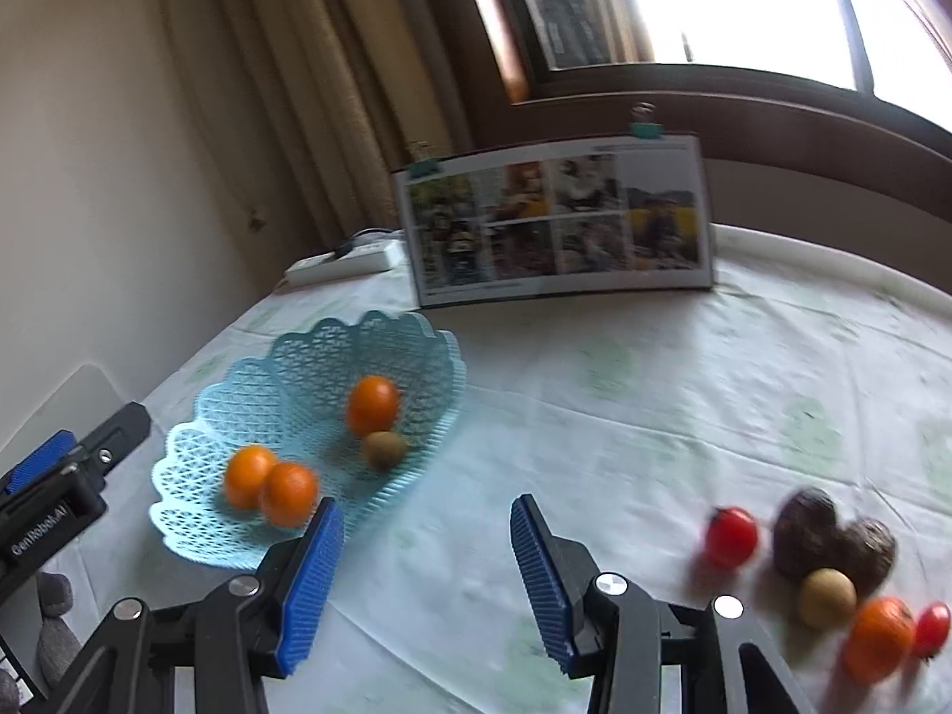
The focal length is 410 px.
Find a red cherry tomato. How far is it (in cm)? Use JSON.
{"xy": [731, 540], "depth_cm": 13.3}
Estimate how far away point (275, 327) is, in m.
0.496
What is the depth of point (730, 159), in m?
0.451
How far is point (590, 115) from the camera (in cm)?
56.2
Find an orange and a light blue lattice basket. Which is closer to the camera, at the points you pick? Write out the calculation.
Orange: at (373, 407), depth ~ 26.2 cm
Light blue lattice basket: at (283, 401), depth ~ 32.0 cm
Comparison: 26.2 < 32.0
Closer: orange
